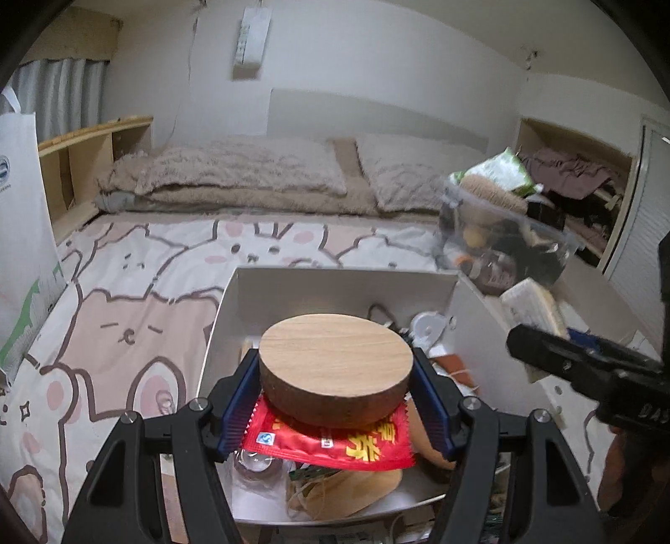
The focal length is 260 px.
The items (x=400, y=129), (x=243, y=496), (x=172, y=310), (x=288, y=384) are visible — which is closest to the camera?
(x=288, y=384)

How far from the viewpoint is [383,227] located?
73.1 centimetres

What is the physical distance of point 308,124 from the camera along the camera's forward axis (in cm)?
96.3

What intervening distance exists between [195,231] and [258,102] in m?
0.727

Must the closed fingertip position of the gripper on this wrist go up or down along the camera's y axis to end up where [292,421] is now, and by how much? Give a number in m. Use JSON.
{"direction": "down", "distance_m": 0.017}

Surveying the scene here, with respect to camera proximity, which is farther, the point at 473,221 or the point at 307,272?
the point at 473,221

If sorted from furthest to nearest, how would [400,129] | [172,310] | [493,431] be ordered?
[400,129] > [172,310] > [493,431]

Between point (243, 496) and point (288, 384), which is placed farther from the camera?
point (243, 496)

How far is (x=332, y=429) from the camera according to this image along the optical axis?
8.7cm

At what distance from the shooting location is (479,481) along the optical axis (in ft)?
0.136

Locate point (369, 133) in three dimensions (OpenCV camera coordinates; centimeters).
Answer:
(17.0, -69.6, 101.0)

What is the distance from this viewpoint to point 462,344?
325 mm

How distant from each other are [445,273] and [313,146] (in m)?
0.760

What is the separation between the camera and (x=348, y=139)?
96.4 cm

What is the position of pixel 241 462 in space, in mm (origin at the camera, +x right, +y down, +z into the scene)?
(-82, 159, 182)

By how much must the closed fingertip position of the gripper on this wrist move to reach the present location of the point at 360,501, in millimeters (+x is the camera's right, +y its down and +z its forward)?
(23, 143, 25)

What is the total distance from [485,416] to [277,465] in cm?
20.5

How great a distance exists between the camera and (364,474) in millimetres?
170

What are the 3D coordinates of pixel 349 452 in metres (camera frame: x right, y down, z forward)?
(0.006, 0.061, 0.081)

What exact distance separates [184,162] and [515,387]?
34.90 inches

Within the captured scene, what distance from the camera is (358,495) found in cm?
15.9

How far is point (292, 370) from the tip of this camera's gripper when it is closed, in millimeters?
45

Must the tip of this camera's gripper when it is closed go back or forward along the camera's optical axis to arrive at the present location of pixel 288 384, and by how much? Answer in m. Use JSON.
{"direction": "back", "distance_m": 0.049}

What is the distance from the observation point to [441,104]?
0.953 metres

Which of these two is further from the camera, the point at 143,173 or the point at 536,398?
the point at 143,173

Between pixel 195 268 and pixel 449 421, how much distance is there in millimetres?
495

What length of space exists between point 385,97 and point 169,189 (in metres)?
0.976
